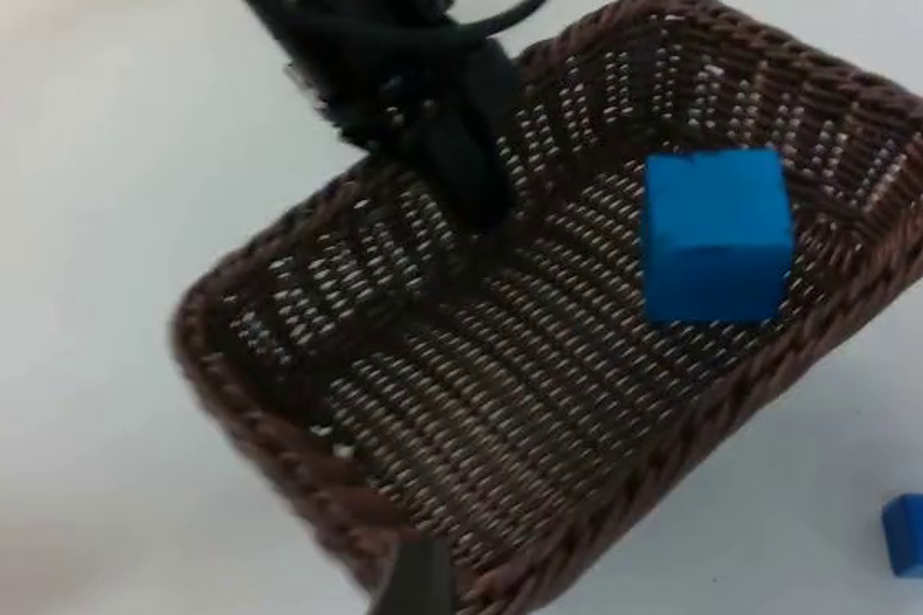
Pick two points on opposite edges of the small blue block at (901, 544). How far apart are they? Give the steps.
Actual size: about 3.7 cm
Edge pixels: (901, 495), (901, 577)
Apparent size = 577 - 495 = 82 px
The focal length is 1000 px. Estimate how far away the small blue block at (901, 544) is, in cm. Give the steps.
Depth = focal length * actual size / apparent size = 1000 * 3.7 / 82 = 45.1 cm
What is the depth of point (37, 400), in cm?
50.4
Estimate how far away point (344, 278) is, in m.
0.451
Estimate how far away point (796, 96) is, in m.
0.458
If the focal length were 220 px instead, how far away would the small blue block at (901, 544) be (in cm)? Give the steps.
Depth = focal length * actual size / apparent size = 220 * 3.7 / 82 = 9.9 cm
